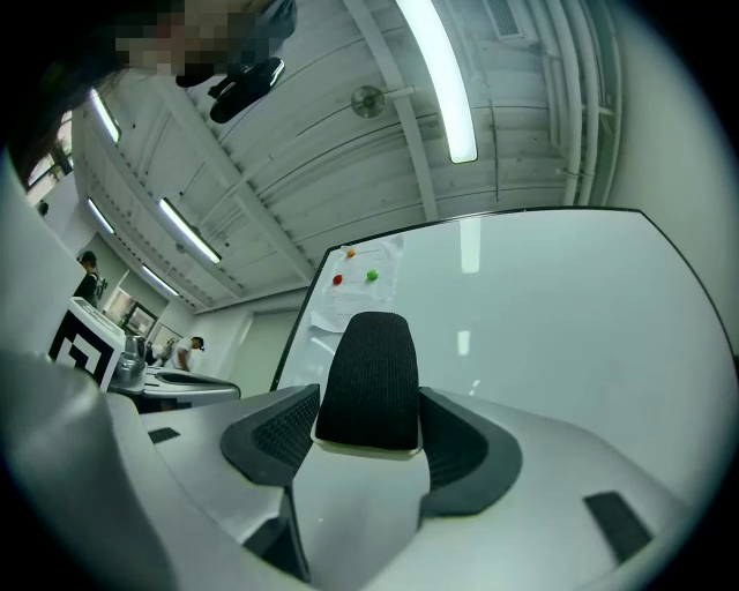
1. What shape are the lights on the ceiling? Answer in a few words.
Long, narrow strips
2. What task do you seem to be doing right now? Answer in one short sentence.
I seem to be facing a whiteboard with nothing clearly held in my gripper, but the exact task isn't clear.
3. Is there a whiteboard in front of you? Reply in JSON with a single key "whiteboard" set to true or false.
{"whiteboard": true}
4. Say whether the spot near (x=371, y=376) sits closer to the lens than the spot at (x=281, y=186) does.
Yes.
